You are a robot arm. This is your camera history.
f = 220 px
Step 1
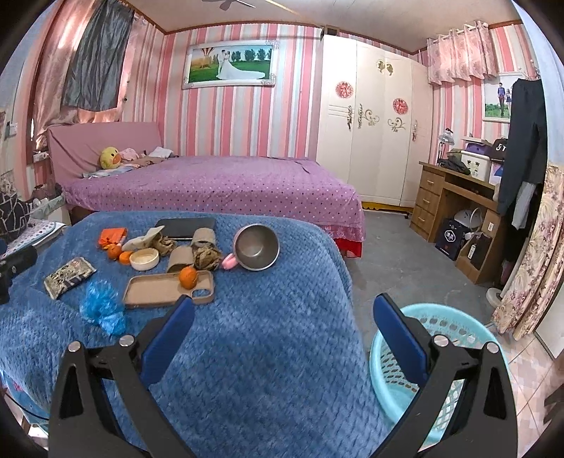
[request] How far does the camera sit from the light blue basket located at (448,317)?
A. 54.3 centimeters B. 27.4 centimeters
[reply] B
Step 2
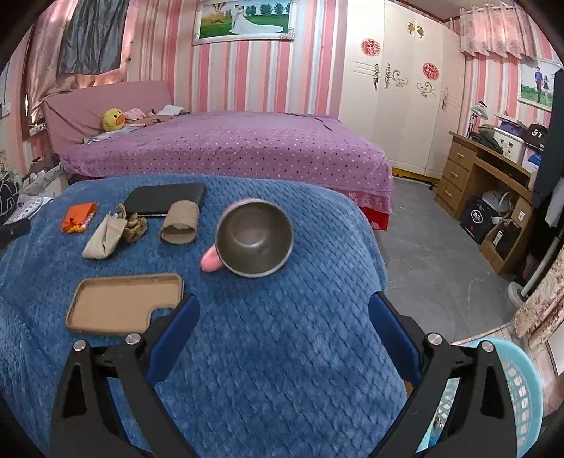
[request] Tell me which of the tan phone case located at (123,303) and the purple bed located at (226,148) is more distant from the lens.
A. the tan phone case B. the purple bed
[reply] B
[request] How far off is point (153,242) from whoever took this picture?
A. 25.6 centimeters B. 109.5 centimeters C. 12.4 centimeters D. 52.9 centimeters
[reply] A
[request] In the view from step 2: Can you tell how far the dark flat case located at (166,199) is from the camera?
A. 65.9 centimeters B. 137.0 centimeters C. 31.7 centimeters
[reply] C
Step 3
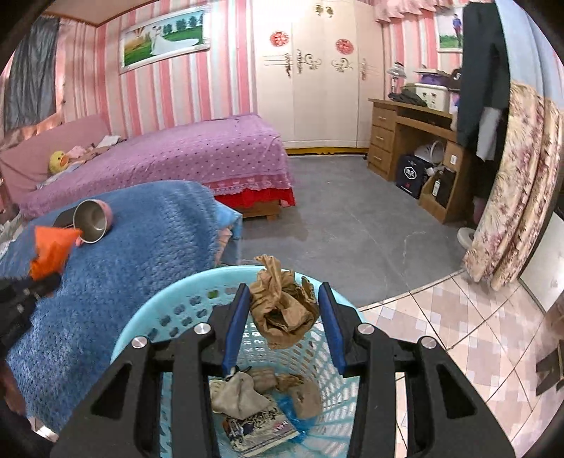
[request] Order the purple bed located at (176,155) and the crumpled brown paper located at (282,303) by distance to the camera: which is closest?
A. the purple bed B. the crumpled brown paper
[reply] B
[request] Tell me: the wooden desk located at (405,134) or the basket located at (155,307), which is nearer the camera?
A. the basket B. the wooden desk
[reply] A
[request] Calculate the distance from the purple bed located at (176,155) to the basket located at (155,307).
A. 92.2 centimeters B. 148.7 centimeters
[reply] A
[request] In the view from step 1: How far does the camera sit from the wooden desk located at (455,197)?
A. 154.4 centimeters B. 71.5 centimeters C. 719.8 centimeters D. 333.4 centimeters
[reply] A
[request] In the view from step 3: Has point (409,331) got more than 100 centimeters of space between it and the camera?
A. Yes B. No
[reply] B
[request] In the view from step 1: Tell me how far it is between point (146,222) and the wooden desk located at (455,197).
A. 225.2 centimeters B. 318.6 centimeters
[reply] A
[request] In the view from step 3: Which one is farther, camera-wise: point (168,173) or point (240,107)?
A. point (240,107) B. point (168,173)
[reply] A
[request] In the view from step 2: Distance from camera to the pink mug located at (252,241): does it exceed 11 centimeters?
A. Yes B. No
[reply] A
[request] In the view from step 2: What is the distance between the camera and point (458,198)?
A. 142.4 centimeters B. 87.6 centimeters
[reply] A
